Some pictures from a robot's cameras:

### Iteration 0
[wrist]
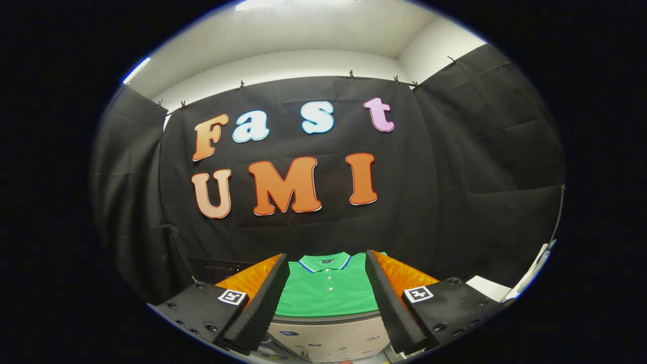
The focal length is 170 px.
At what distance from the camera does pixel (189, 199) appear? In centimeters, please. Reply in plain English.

The camera depth at pixel (189, 199) is 79.5 centimeters.

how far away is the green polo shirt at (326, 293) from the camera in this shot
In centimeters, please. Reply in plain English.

The distance from the camera to the green polo shirt at (326, 293) is 32.5 centimeters.


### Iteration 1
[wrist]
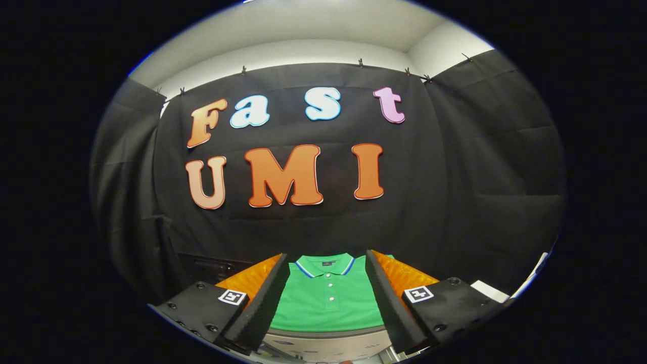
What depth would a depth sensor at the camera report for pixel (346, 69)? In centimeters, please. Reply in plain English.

Pixel (346, 69) sits 78.0 centimeters from the camera.


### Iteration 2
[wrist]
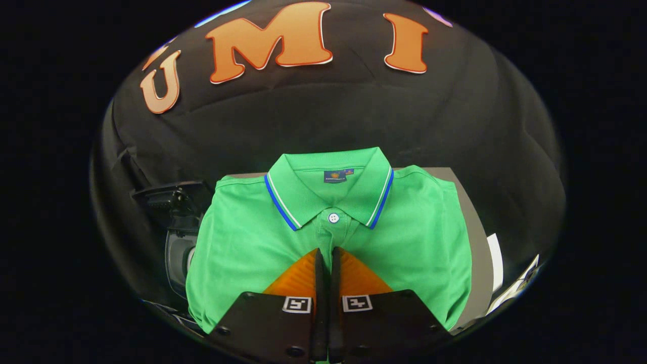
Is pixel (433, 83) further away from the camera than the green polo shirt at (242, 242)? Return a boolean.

true

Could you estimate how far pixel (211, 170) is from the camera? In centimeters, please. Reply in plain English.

Measured from the camera, pixel (211, 170) is 61.4 centimeters away.


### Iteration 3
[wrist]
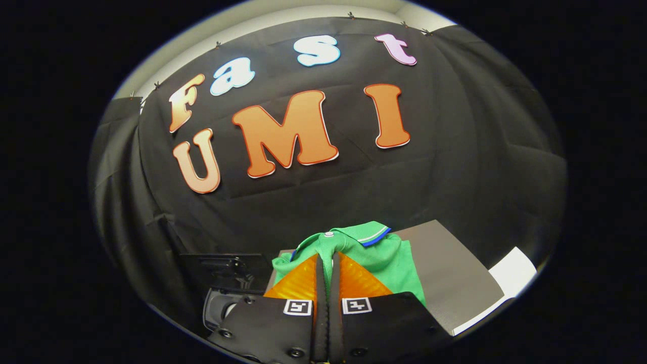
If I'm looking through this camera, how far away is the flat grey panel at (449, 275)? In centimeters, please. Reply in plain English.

The flat grey panel at (449, 275) is at a depth of 18.3 centimeters.

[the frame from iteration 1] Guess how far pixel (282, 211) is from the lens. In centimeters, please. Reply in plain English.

The estimated depth of pixel (282, 211) from the camera is 77.7 centimeters.


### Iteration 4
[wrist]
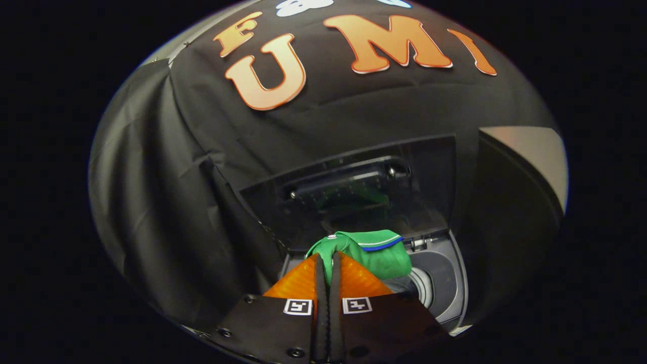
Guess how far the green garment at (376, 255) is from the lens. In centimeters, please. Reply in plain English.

From where the picture was taken, the green garment at (376, 255) is about 14.2 centimeters away.

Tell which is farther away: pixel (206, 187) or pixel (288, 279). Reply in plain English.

Of pixel (206, 187) and pixel (288, 279), the camera is farther from pixel (206, 187).

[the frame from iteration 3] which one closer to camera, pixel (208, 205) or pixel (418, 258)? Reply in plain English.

From the camera's viewpoint, the closer of pixel (208, 205) and pixel (418, 258) is pixel (418, 258).

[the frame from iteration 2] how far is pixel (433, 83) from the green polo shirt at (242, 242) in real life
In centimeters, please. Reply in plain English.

A string stretched from the green polo shirt at (242, 242) to pixel (433, 83) would measure 68.0 centimeters.

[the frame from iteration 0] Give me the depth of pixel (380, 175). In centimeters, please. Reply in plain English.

From the look of it, pixel (380, 175) is 89.9 centimeters from the camera.

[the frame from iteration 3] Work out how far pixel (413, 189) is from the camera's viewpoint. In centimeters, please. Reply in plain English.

Measured from the camera, pixel (413, 189) is 66.0 centimeters away.

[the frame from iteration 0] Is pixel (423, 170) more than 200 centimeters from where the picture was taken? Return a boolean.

false

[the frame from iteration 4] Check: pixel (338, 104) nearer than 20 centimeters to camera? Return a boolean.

false

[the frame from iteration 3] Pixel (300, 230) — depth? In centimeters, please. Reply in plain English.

The distance between the lens and pixel (300, 230) is 71.5 centimeters.

